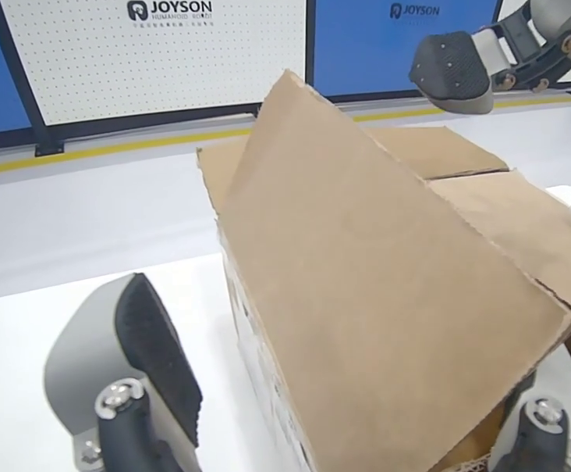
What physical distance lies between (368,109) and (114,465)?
2774 mm

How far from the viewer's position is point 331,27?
2310mm

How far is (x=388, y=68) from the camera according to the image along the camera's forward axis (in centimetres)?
254.4

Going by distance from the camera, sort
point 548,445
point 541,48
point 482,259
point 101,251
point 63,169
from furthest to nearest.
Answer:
1. point 63,169
2. point 101,251
3. point 541,48
4. point 482,259
5. point 548,445

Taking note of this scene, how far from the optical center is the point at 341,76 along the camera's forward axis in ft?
8.17

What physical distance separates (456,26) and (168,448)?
3.06 metres

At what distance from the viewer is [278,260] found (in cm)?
22.1

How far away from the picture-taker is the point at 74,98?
210.2 centimetres

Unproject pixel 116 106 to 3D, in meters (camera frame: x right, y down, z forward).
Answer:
(-0.899, -0.685, 2.197)

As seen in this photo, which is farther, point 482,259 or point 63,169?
point 63,169

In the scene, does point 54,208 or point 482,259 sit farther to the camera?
point 54,208

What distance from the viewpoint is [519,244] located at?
26.4 cm

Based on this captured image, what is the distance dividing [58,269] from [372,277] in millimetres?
1500

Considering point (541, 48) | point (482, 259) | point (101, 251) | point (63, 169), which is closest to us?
point (482, 259)

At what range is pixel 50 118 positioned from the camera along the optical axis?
2.11 m

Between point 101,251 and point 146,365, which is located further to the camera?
point 101,251

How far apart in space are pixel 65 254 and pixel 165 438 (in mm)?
1593

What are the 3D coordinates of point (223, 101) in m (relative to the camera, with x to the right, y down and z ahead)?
(-0.357, -0.783, 2.364)

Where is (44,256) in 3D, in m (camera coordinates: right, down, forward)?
(-0.880, 0.079, 1.461)

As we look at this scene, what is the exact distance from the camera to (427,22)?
2.44 metres

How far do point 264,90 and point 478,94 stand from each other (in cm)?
235.6

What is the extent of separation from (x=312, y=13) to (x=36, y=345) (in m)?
2.32

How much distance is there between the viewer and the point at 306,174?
8.51 inches
